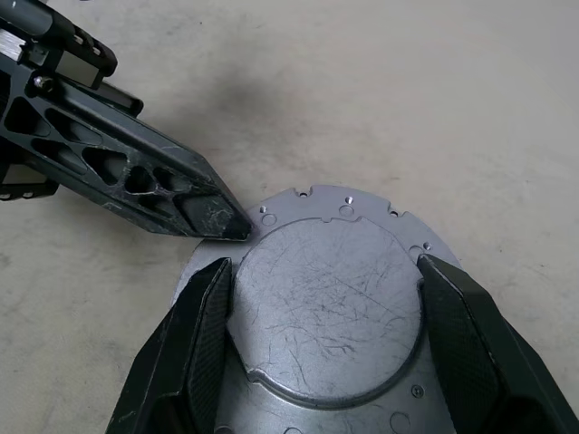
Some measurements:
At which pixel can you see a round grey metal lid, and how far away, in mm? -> [325, 308], 94 millimetres
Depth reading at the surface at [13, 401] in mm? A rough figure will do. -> Approximately 103 millimetres
